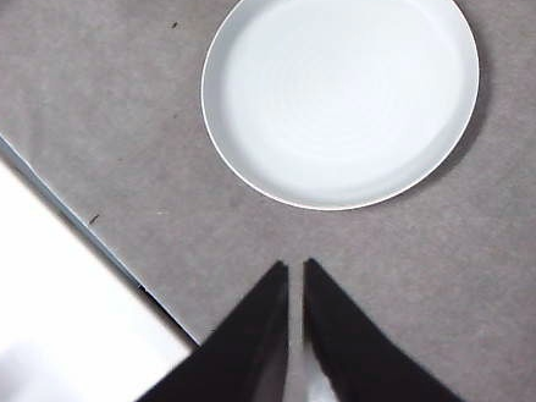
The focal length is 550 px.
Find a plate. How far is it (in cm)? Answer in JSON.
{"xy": [341, 71], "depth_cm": 38.3}
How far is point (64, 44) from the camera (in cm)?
44.4
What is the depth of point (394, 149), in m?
0.358
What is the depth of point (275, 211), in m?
0.364
